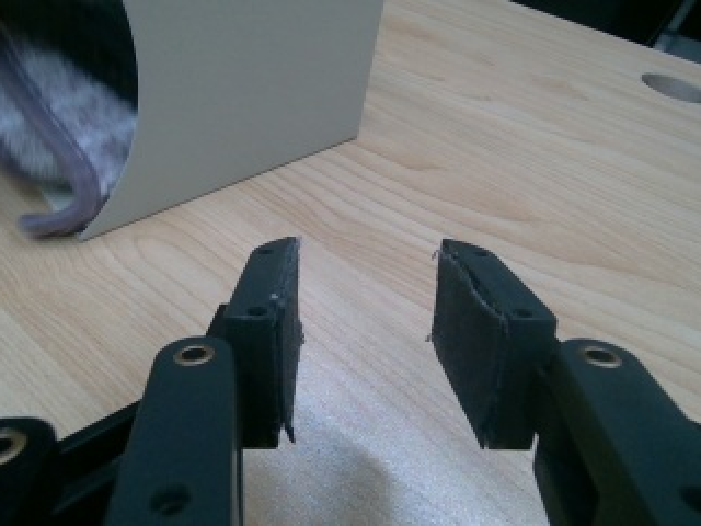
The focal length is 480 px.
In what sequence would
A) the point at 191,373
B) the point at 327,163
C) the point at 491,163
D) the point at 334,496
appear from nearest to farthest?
the point at 191,373
the point at 334,496
the point at 327,163
the point at 491,163

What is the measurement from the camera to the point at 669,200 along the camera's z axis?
24.3cm

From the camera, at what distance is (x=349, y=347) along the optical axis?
0.483 feet

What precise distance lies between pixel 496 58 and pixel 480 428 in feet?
1.097

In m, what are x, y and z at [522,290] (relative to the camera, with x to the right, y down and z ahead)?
(0.029, 0.005, 0.082)

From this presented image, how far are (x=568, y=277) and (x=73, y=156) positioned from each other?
0.597 feet

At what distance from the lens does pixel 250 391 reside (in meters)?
0.076

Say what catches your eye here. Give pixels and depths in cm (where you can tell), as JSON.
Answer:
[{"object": "pale divider", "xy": [239, 99], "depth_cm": 17.3}, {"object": "cloth", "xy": [31, 121]}]

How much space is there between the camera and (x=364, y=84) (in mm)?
217

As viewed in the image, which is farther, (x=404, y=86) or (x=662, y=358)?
(x=404, y=86)

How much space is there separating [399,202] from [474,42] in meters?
0.229

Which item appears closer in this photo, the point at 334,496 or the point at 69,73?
the point at 334,496

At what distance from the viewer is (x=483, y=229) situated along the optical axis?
0.661ft

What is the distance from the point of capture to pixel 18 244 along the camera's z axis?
0.154 metres

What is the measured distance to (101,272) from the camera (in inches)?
5.96

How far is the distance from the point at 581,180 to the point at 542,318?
0.647ft

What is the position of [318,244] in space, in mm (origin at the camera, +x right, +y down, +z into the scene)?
(-12, -7, 178)

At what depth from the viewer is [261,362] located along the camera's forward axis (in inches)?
2.91
